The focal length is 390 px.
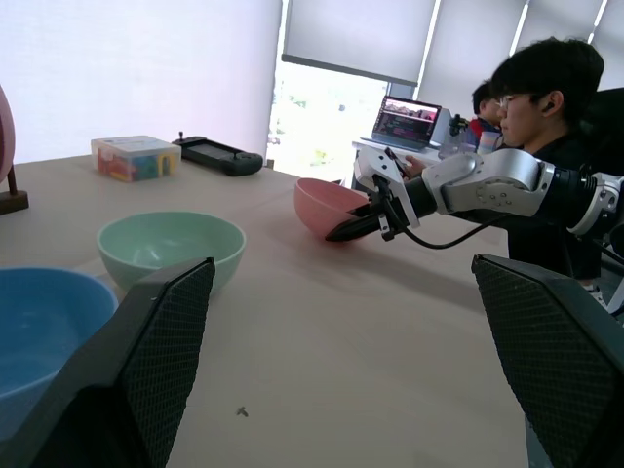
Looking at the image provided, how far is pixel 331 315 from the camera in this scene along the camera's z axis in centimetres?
37.4

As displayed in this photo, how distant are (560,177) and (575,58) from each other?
672 mm

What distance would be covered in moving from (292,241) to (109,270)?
0.250m

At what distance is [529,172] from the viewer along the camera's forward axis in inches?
15.21

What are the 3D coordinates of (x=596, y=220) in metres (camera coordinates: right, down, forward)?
(0.290, -0.016, 0.389)

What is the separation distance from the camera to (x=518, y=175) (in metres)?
0.382

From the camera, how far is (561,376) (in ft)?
0.223

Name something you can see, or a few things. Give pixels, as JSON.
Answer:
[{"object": "laptop", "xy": [405, 121]}]

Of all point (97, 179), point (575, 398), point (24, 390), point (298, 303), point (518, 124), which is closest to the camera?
point (575, 398)

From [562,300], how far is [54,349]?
304mm

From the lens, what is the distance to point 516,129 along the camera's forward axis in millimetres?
918

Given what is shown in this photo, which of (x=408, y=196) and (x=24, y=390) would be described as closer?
(x=24, y=390)

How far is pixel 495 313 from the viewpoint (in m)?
0.093

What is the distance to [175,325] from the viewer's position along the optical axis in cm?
7.5

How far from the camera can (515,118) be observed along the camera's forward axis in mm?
913

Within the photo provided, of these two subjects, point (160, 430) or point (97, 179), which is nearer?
point (160, 430)

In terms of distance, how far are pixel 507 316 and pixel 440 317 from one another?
12.85 inches

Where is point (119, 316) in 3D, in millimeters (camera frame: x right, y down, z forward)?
(-34, 14, 68)
